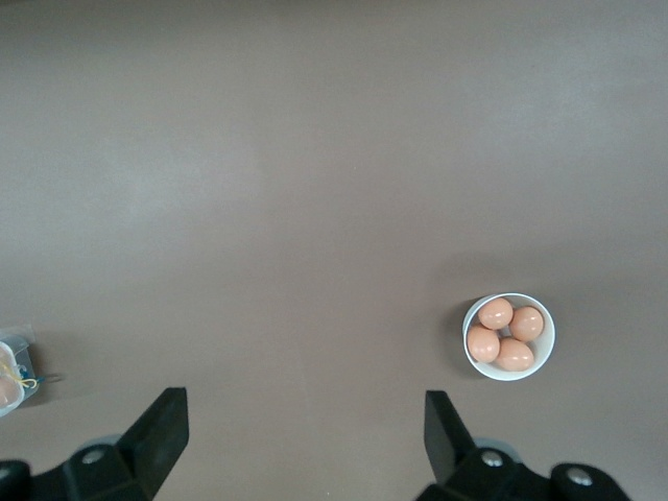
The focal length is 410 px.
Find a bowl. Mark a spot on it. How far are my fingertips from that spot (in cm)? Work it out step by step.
Where the fingertips would meet: at (309, 399), depth ≈ 16.4 cm
Bowl: at (541, 344), depth ≈ 53.0 cm
Ahead = object depth − fingertip depth = 53.0 − 16.4 = 36.6 cm
Right of the fingertips ≈ 28.1 cm
Down from the fingertips ≈ 6.3 cm
Total distance = √(ahead² + right² + down²) = √(36.6² + 28.1² + 6.3²) = 46.6 cm
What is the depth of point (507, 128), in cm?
53.2
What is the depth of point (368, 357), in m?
0.576
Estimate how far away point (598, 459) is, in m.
0.587
